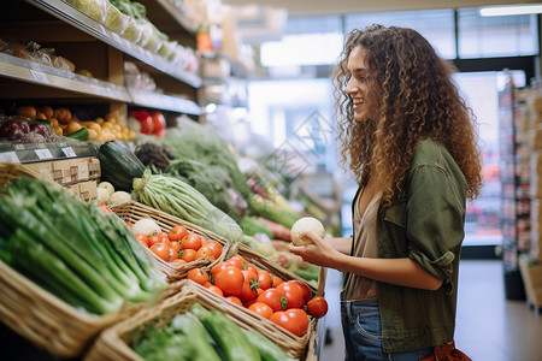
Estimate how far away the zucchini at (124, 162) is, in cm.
258.0
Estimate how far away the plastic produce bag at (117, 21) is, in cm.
271.7
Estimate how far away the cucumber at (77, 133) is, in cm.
267.4
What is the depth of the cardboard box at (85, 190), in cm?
230.6
